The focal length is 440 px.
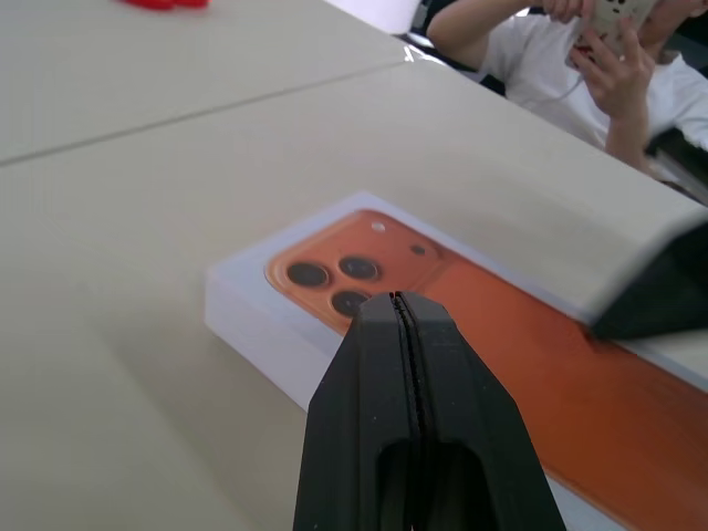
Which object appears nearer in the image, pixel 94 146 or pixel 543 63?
pixel 94 146

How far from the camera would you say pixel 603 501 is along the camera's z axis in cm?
10.9

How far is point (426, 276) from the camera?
6.74 inches

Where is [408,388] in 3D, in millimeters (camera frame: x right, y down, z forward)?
(8, 18, 65)

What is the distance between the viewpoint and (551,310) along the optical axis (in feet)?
0.56

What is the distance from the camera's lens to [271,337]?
0.14 meters

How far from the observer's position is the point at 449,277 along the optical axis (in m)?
0.17

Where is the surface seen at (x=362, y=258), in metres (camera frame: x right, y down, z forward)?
(0.003, -0.003, 0.170)

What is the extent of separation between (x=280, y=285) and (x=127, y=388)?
0.06 m

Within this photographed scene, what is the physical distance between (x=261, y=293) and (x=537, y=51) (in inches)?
37.22

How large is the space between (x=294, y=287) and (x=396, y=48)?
476 mm

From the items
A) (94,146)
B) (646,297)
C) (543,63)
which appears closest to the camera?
(646,297)

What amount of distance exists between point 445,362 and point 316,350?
2.73 inches

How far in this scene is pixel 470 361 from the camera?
71 millimetres

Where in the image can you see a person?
[575, 66]

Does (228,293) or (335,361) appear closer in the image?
(335,361)

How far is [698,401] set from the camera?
0.14 meters

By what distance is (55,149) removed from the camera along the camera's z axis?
0.20 m
